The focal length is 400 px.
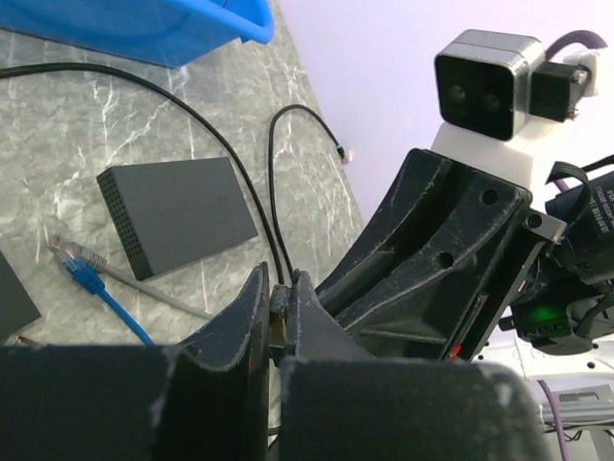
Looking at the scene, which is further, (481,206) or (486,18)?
(486,18)

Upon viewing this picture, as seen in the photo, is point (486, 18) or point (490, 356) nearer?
point (490, 356)

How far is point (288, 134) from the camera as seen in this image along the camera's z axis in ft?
2.194

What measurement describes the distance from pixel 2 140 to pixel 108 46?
0.481 feet

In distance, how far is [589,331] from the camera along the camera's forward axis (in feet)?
0.912

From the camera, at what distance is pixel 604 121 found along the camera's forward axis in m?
0.625

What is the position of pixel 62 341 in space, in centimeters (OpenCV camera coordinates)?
(-17.7, 8.0, 28.6)

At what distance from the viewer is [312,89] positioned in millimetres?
814

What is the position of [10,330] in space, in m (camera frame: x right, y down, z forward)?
(-0.182, 0.061, 0.243)

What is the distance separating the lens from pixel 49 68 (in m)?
0.342

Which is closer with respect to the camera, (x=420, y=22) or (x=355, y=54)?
(x=420, y=22)

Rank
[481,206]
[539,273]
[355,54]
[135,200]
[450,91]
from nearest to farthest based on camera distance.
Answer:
[481,206]
[450,91]
[539,273]
[135,200]
[355,54]

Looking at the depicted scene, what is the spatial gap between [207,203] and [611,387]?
0.735 metres

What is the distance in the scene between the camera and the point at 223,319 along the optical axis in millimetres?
95

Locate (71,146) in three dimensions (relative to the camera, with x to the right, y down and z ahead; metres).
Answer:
(-0.201, -0.071, 0.339)

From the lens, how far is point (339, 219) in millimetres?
726

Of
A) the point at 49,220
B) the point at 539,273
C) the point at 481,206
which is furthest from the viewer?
the point at 49,220

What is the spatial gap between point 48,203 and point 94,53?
17.2cm

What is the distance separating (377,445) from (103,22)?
40.7 centimetres

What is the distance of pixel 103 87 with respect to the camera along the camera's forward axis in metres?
0.385

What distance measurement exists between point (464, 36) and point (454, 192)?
0.072 metres

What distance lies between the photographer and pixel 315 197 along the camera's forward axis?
0.676 meters

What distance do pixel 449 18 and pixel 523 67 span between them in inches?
24.79
